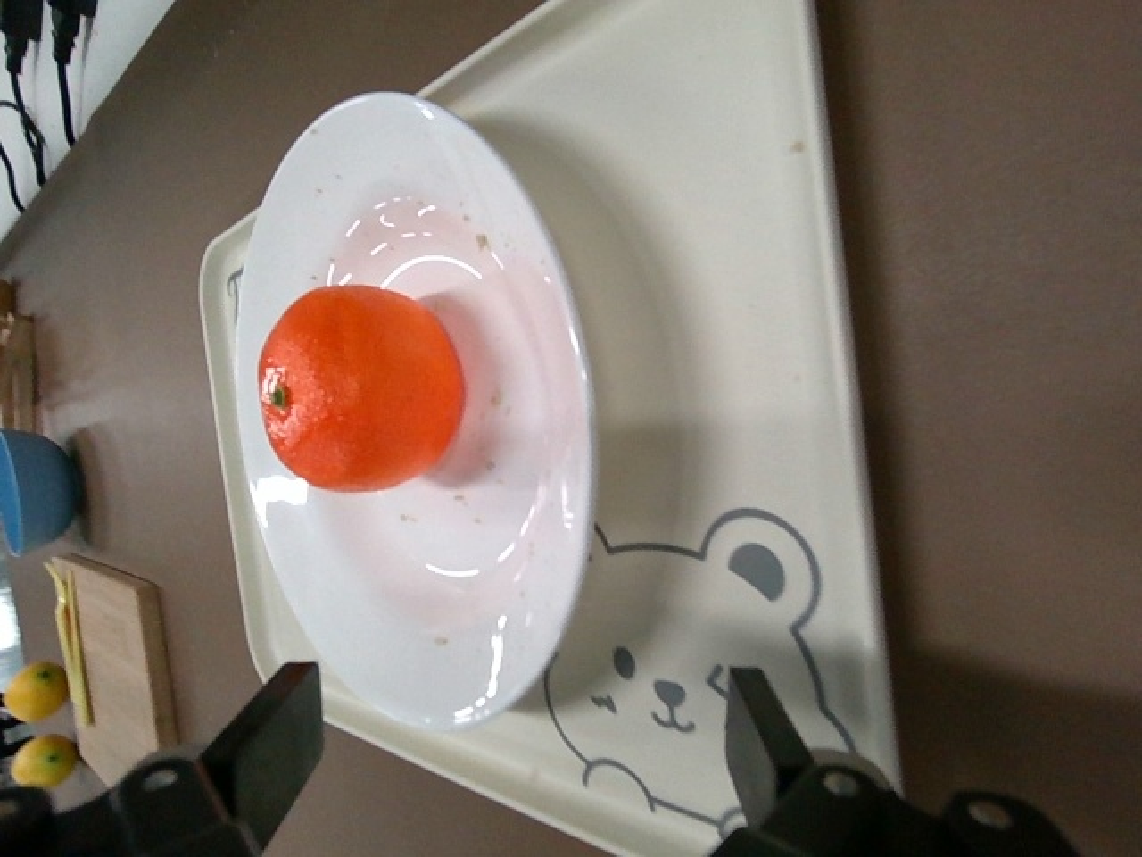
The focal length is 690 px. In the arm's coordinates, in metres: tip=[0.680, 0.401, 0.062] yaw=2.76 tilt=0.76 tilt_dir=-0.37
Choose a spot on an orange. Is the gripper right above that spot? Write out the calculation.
Orange: pixel (359, 366)
Where the gripper would land: (667, 615)
Gap right in the image ≈ -0.074 m
Gap up in the image ≈ 0.074 m
Image right, in the arm's axes = (cos(yaw), sin(yaw)) = (cos(2.76), sin(2.76)) = (-0.928, 0.372)
Image up, in the arm's axes = (-sin(yaw), cos(yaw)) = (-0.372, -0.928)
Move = gap right × image right + gap up × image up = -0.074 × (-0.928, 0.372) + 0.074 × (-0.372, -0.928) = (0.041, -0.096) m
Target = tip + move = (0.680, 0.401) + (0.041, -0.096) = (0.721, 0.305) m
Length of the move = √(0.041² + (-0.096)²) = 0.104 m
Lined up (within 0.02 m)? 0.104 ≥ 0.02, so no
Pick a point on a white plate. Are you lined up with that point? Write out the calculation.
White plate: pixel (430, 588)
Where the gripper would land: (667, 615)
Gap right in the image ≈ -0.103 m
Gap up in the image ≈ -0.013 m (as if seen from straight overhead; perspective puts the point's pixel above the landing spot)
Image right, in the arm's axes = (cos(yaw), sin(yaw)) = (cos(2.76), sin(2.76)) = (-0.928, 0.372)
Image up, in the arm's axes = (-sin(yaw), cos(yaw)) = (-0.372, -0.928)
Move = gap right × image right + gap up × image up = -0.103 × (-0.928, 0.372) + (-0.013) × (-0.372, -0.928) = (0.100, -0.026) m
Target = tip + move = (0.680, 0.401) + (0.100, -0.026) = (0.780, 0.375) m
Length of the move = √(0.100² + (-0.026)²) = 0.103 m
Lined up (within 0.02 m)? 0.103 ≥ 0.02, so no
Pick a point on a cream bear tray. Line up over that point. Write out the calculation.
Cream bear tray: pixel (655, 124)
Where the gripper would land: (667, 615)
Gap right in the image ≈ -0.007 m
Gap up in the image ≈ 0.141 m
Image right, in the arm's axes = (cos(yaw), sin(yaw)) = (cos(2.76), sin(2.76)) = (-0.928, 0.372)
Image up, in the arm's axes = (-sin(yaw), cos(yaw)) = (-0.372, -0.928)
Move = gap right × image right + gap up × image up = -0.007 × (-0.928, 0.372) + 0.141 × (-0.372, -0.928) = (-0.046, -0.133) m
Target = tip + move = (0.680, 0.401) + (-0.046, -0.133) = (0.634, 0.268) m
Length of the move = √((-0.046)² + (-0.133)²) = 0.141 m
Already lined up (within 0.02 m)? 0.141 ≥ 0.02, so no
